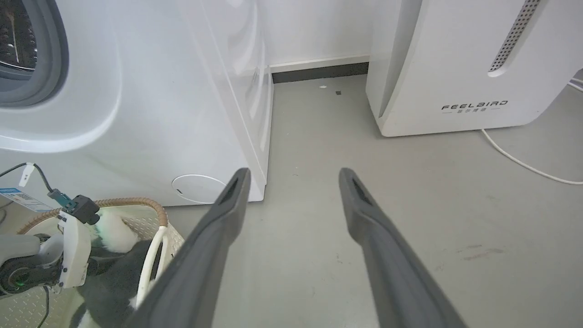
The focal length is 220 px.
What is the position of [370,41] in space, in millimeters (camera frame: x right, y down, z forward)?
(256, -384, 707)

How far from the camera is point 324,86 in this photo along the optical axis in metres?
0.78

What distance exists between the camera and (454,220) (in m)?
0.44

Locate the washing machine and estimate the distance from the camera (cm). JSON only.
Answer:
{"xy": [136, 113], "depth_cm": 29.8}

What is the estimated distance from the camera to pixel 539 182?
1.492 feet

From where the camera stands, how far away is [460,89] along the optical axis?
44.9cm

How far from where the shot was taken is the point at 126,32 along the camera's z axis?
8.63 inches

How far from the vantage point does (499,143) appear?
530 mm

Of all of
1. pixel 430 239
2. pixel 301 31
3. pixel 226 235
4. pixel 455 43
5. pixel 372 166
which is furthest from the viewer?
pixel 301 31

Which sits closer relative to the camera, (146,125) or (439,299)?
(439,299)

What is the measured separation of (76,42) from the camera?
0.24 meters

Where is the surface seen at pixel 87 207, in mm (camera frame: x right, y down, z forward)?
(-306, 69, 329)

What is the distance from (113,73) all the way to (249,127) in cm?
20.7

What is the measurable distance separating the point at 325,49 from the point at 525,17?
49.8cm

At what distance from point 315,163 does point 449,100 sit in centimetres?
32.4

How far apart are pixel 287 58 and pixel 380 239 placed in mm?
786

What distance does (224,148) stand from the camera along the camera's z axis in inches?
13.94

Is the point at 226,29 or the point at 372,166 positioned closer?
the point at 226,29
